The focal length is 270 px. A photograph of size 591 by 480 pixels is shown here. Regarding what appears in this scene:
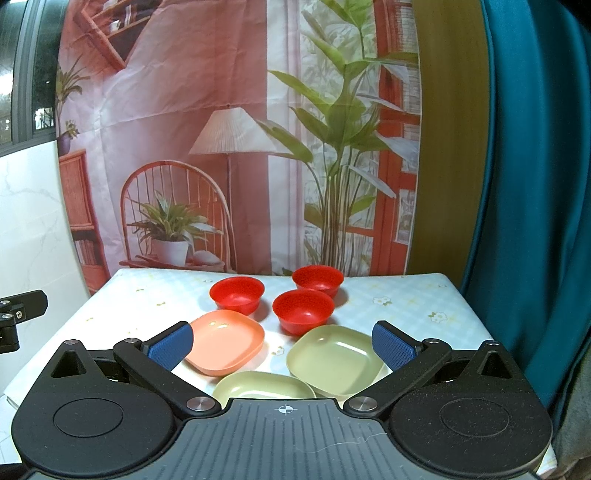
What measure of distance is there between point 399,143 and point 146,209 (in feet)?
2.520

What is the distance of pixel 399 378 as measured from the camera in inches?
2.59

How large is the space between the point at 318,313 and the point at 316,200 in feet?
1.037

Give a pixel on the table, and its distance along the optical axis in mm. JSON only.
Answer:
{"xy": [424, 295], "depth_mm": 617}

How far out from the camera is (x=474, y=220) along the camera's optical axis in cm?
71.1

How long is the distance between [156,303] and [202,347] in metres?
0.216

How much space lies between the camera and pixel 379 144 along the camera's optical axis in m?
0.625

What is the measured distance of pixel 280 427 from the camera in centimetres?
5.0

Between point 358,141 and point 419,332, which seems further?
point 358,141

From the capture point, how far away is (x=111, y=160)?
740 millimetres

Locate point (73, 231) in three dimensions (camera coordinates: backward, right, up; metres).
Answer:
(-0.884, -0.862, 0.111)

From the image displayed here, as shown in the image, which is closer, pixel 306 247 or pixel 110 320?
pixel 110 320

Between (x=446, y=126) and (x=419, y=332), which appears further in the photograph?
(x=446, y=126)

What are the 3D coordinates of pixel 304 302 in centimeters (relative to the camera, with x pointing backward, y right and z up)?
(-56.3, 4.0, -9.0)

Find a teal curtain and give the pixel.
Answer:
(535, 185)

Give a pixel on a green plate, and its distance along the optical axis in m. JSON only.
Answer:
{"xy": [335, 356], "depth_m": 0.452}

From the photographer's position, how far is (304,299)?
0.564 metres

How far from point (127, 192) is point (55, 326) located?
2.686 ft

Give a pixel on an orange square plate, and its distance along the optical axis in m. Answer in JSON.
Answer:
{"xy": [226, 340], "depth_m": 0.498}

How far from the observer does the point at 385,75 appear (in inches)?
21.37

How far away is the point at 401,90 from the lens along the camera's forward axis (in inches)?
21.75
